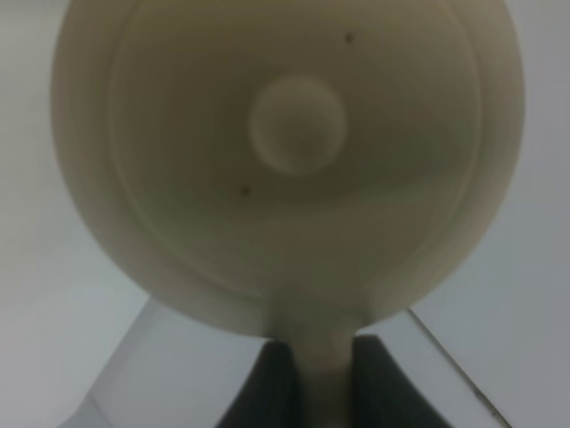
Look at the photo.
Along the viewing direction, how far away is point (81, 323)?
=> 41.4 centimeters
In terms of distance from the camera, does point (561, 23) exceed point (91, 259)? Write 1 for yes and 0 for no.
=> 0
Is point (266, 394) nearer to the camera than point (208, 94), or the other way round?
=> point (266, 394)
